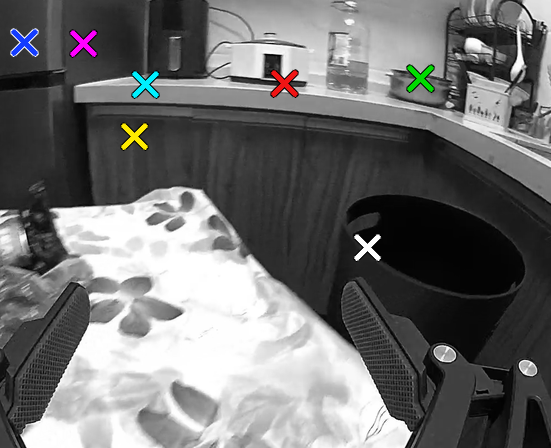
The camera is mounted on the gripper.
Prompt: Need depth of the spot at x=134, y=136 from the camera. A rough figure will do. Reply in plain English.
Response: 841 millimetres from the camera.

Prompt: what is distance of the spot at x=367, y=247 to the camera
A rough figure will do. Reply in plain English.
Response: About 446 millimetres from the camera.

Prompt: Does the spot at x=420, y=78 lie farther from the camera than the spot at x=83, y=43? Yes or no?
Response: yes

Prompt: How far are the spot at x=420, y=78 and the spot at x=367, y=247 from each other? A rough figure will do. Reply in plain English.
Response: My estimate is 930 millimetres.

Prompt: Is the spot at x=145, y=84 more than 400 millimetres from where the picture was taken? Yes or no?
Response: yes

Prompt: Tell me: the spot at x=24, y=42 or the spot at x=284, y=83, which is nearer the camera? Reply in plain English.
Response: The closer one is the spot at x=24, y=42.

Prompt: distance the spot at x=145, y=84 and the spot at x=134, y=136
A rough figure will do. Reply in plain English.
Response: Somewhere around 146 millimetres.

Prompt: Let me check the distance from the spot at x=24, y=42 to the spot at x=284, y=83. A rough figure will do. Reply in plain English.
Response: My estimate is 782 millimetres.

